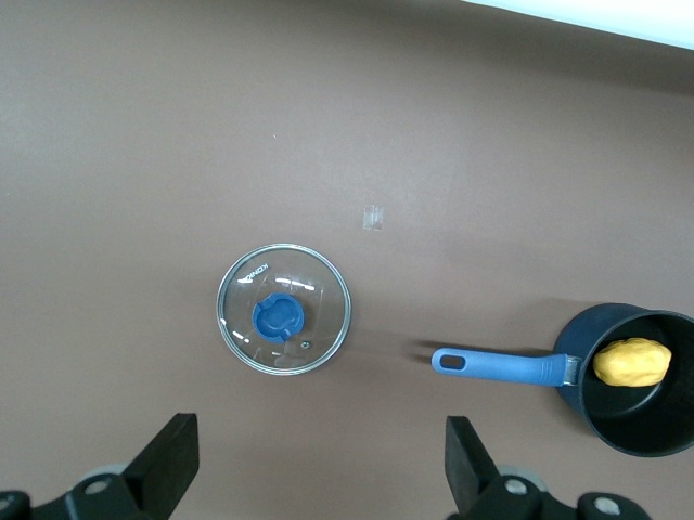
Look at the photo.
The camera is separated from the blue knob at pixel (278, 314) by 0.49 metres.
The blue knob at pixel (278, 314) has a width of 0.06 metres.
